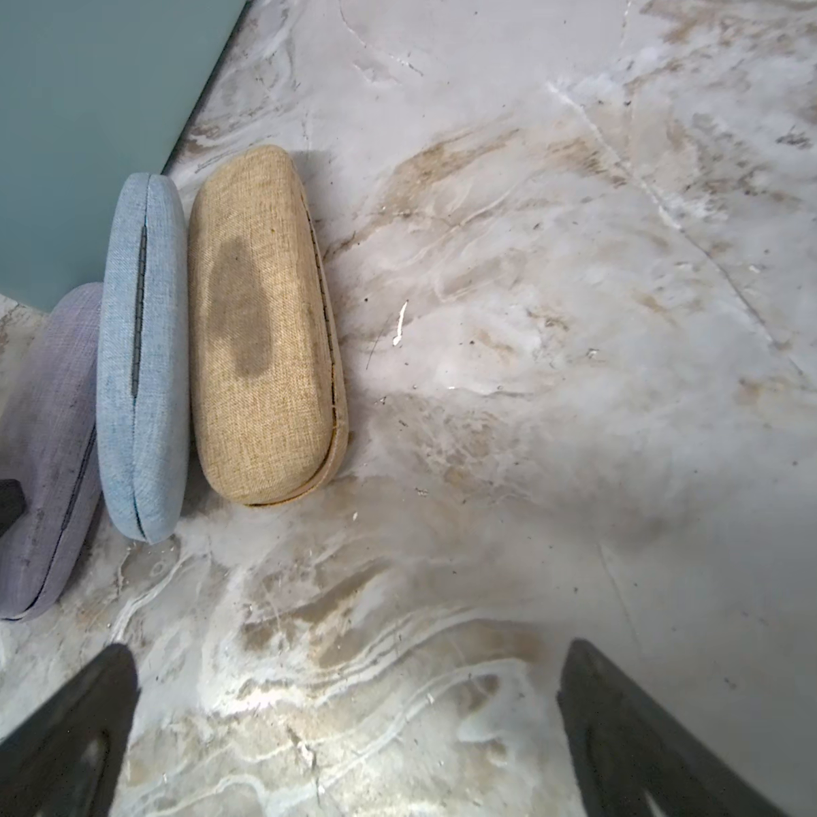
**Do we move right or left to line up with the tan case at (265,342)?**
Left

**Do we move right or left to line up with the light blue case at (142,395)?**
Left

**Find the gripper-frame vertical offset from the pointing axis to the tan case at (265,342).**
Up by 29 millimeters

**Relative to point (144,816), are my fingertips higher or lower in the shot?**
Higher

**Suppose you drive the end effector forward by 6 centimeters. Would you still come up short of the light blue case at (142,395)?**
Yes

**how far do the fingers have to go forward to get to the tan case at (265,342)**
107 millimeters

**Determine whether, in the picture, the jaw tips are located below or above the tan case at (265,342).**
Below

